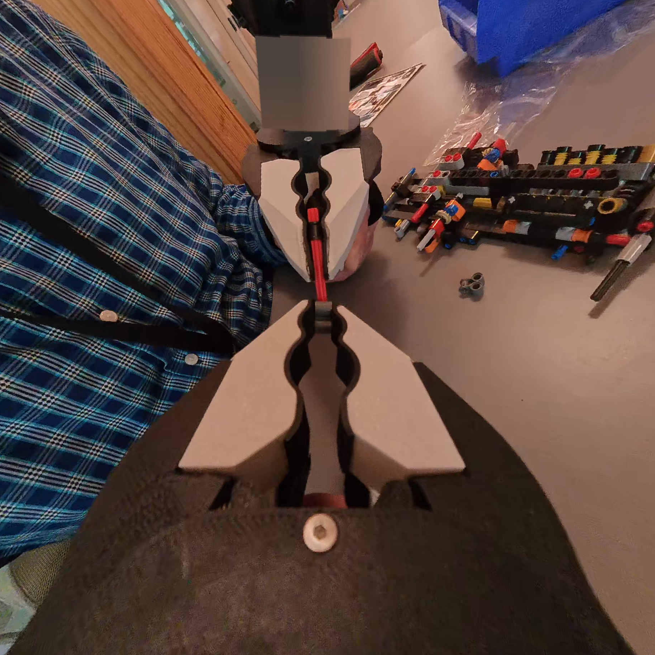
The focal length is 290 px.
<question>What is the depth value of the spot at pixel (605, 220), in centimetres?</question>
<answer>about 16.4 cm</answer>
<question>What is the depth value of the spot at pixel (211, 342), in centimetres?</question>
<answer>about 26.8 cm</answer>
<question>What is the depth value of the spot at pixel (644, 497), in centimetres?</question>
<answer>about 11.5 cm</answer>
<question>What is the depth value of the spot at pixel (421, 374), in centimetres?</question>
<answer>about 9.0 cm</answer>
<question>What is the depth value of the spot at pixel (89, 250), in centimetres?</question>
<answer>about 20.8 cm</answer>
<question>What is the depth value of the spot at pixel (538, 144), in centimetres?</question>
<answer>about 24.4 cm</answer>
